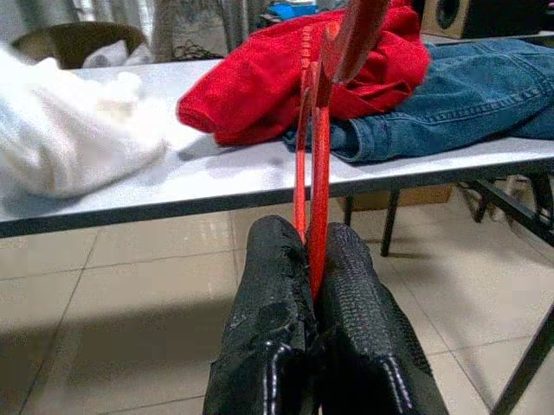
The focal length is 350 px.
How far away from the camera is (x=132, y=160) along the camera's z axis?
0.34m

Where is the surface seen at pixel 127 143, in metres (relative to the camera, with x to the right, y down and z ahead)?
(-0.144, -0.061, 0.335)

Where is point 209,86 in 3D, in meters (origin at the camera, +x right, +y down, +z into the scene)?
(-0.065, -0.116, 0.334)

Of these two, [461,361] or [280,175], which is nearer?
[280,175]

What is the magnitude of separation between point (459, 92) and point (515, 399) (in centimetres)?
73.5

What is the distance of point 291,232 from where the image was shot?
83 millimetres

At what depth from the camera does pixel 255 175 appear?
32.8 cm

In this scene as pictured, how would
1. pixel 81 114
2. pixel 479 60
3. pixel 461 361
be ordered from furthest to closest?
pixel 461 361 > pixel 479 60 > pixel 81 114

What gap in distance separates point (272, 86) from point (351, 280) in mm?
305

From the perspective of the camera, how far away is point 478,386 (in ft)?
2.80

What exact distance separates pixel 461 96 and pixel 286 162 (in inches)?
7.44

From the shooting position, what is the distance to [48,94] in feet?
0.90

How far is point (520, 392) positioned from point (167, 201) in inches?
33.09

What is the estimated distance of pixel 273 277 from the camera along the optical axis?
0.213 ft

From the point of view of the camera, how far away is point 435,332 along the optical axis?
0.98 meters

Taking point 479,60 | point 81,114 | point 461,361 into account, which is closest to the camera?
point 81,114

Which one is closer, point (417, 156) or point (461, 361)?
point (417, 156)

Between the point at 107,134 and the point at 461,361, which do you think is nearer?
the point at 107,134

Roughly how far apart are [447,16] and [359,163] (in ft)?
3.30

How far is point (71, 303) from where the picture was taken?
43.57 inches

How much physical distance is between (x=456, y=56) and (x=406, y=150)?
0.473 feet

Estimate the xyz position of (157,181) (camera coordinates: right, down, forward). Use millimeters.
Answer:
(-111, -23, 325)

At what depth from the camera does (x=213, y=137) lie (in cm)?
40.9
